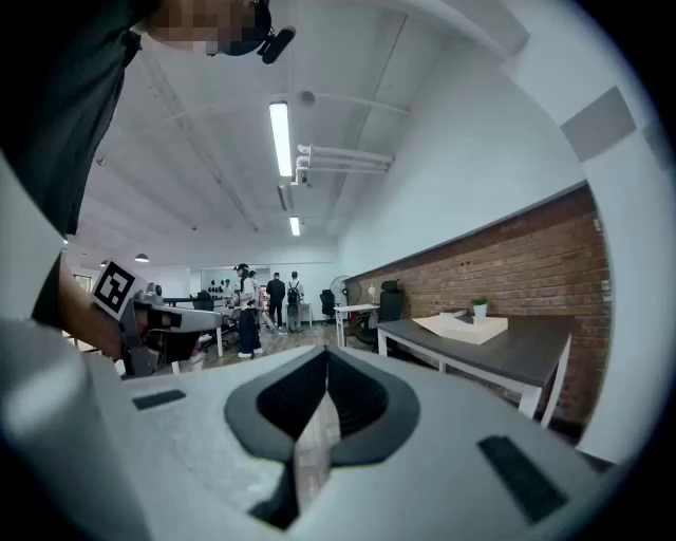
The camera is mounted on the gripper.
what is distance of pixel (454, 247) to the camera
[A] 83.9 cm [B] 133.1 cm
B
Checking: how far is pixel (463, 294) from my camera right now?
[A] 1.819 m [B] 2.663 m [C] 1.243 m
C
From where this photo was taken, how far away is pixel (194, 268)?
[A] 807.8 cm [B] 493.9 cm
B
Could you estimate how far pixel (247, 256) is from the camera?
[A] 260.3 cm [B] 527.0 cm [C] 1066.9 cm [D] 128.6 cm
B
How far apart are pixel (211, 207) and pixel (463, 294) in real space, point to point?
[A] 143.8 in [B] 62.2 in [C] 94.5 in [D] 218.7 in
D
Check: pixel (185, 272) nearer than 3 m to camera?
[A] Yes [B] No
B
